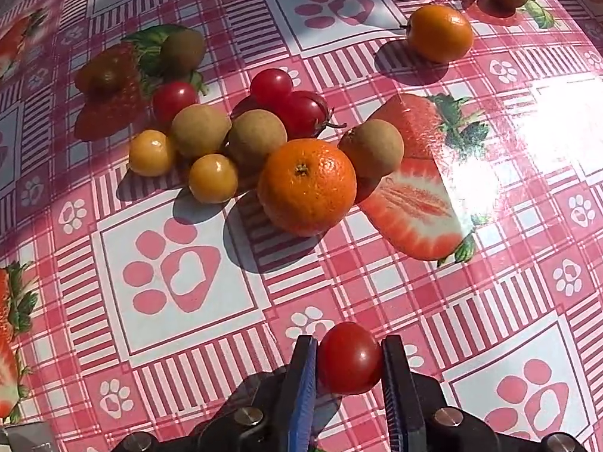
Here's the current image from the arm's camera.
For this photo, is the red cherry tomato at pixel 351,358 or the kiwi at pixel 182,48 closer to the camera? red cherry tomato
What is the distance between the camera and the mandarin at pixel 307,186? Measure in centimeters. 13.0
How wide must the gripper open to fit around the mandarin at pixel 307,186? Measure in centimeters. 3.8
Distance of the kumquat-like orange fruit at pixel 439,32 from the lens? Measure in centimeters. 16.0
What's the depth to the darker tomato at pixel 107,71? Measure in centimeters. 15.2
